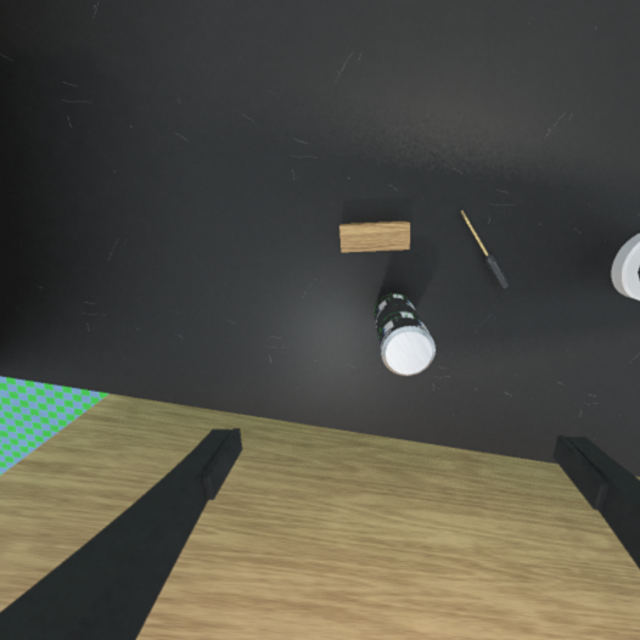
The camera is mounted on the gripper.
**Question:** Shift needed to aim at the block @ (375, 236), excluding any forward motion?
**Answer:** Left 5 millimetres; up 58 millimetres

**Question:** Determine the lateral and vertical displacement of the end effector required to align it with the screwdriver @ (490, 260) in the gripper's own frame.
**Answer:** Right 141 millimetres; up 27 millimetres

**Question:** From the jaws, how far left or right is the can @ (403, 336)?
**Answer:** Right 22 millimetres

**Question:** how much do we shift the wrist sideways to center the fingers on pixel (141, 290)
**Answer:** Left 307 millimetres

**Question:** If you want to line up with pixel (215, 72), is it a left or a right move?
**Answer:** Left

**Question:** how much distance between gripper fingers and pixel (393, 57)
**Answer:** About 394 millimetres

